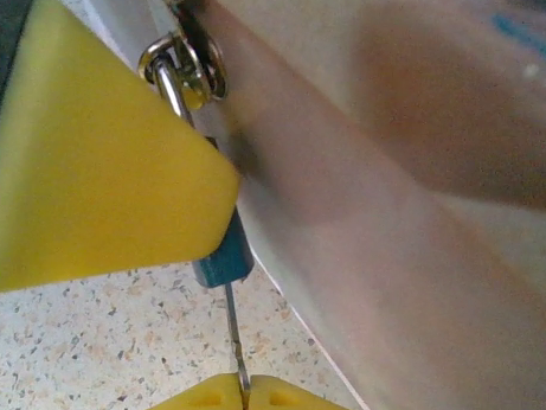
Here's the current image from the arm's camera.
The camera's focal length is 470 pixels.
Give an estimate of the distance between the table at <13, 390> and the point at <167, 153>.
Answer: 14.9 cm
Give an estimate of the distance between the point at <194, 288> and the point at <146, 399>.
Answer: 4.2 cm
Give an estimate of the distance between the point at <177, 164> and the point at <6, 29>.
Answer: 3.0 cm
Give an estimate of the distance between the point at <124, 155> and the point at <241, 311>.
Answer: 10.9 cm
For the point at <167, 153> and the point at <146, 399>, whose distance to the camera is larger?
Answer: The point at <146, 399>
